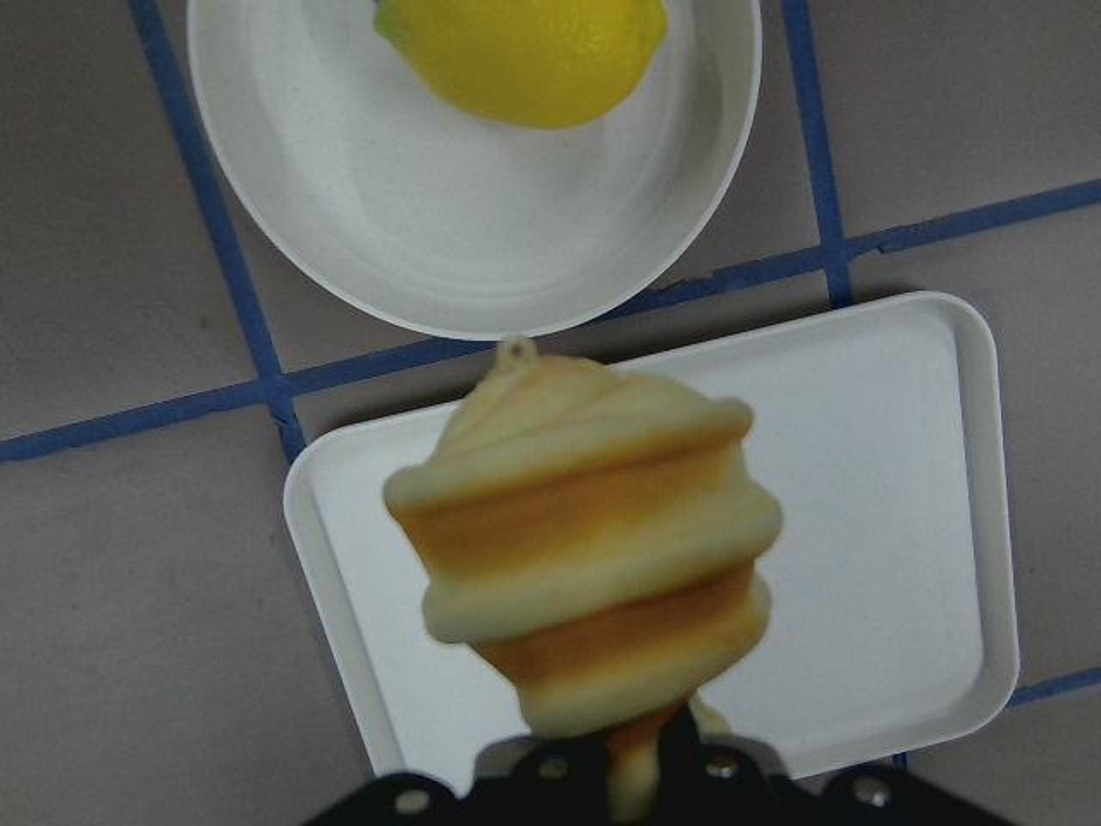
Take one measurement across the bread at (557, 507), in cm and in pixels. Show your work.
True size ≈ 5.5 cm
Endpoints: (451, 418), (737, 658)
Apparent size = √((737 - 451)² + (658 - 418)²) = 373 px
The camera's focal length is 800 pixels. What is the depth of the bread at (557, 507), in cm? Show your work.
Depth = focal length · true size / apparent size = 800 · 5.5 / 373 = 11.8 cm
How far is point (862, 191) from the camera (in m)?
0.328
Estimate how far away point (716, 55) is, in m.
0.298
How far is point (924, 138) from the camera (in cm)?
32.4
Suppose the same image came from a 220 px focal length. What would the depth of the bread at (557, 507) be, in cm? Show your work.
Depth = focal length · true size / apparent size = 220 · 5.5 / 373 = 3.2 cm
